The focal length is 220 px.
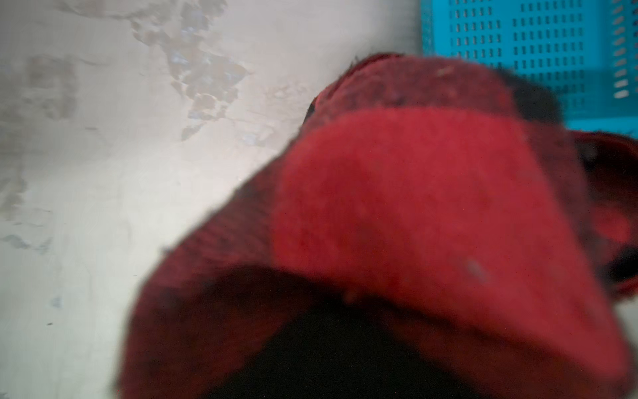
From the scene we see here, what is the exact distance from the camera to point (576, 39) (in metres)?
0.25

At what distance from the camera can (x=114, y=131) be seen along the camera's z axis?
0.29m

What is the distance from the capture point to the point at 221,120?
0.28 metres

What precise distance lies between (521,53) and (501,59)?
2.3 centimetres

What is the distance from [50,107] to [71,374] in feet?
1.09

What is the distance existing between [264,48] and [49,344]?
1.521 feet

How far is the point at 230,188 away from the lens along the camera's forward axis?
284 mm

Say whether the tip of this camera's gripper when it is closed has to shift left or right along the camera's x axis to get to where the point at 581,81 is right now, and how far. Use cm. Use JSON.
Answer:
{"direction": "right", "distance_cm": 30.3}

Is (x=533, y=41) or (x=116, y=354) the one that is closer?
(x=533, y=41)

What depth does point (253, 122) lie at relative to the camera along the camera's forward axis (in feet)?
0.92

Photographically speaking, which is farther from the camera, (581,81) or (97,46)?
(97,46)

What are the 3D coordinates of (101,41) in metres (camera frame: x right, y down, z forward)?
(-0.278, -0.189, 0.291)

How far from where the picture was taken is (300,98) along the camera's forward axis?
278mm

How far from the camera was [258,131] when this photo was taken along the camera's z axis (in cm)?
28.1

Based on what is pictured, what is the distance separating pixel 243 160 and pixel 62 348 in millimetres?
339

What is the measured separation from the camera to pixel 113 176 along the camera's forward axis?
29.3 centimetres

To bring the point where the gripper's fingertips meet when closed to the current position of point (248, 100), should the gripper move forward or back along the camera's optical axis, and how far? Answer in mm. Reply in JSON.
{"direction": "forward", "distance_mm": 187}

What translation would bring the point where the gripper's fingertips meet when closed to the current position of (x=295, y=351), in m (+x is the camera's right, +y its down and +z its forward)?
(-0.003, -0.024, -0.053)

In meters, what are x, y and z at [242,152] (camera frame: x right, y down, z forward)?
(-0.091, -0.052, 0.283)

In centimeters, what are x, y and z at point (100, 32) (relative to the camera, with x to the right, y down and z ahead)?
(-28.0, -20.1, 29.1)

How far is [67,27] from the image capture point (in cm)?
29.4

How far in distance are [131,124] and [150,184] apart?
0.08 m

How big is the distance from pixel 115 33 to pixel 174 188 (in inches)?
8.00

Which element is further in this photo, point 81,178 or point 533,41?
point 81,178

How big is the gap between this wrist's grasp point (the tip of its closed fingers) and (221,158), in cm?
24.3
